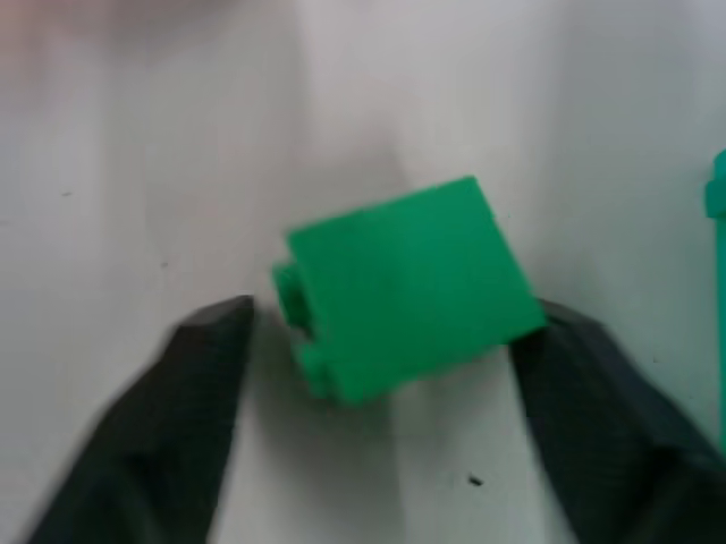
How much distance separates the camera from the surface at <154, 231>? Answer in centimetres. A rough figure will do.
10 cm
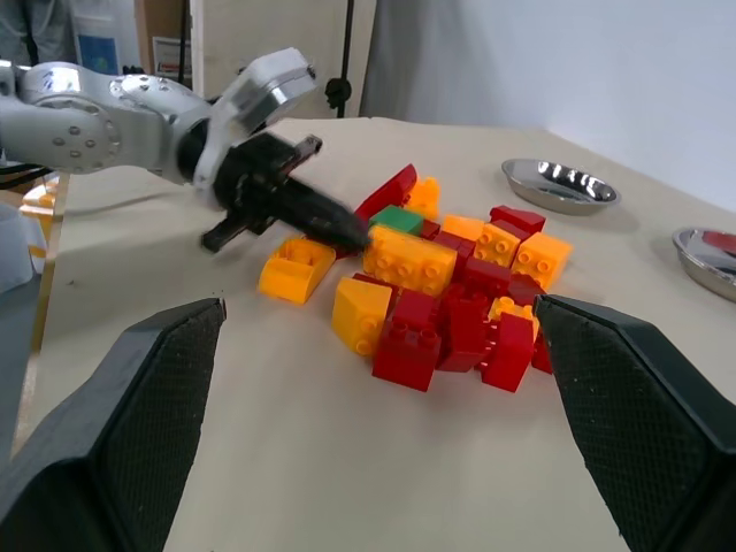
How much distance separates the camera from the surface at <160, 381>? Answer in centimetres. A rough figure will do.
7 cm
